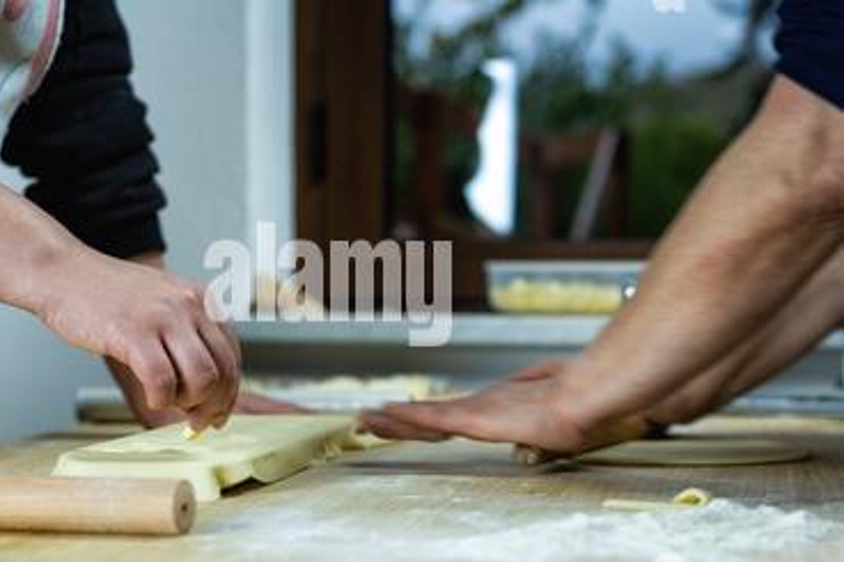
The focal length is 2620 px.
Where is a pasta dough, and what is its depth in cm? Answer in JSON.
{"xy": [219, 453], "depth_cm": 174.1}
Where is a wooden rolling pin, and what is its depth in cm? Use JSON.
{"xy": [24, 503], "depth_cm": 151.8}
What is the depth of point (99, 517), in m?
1.508
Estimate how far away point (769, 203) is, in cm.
160.6
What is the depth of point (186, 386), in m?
1.582
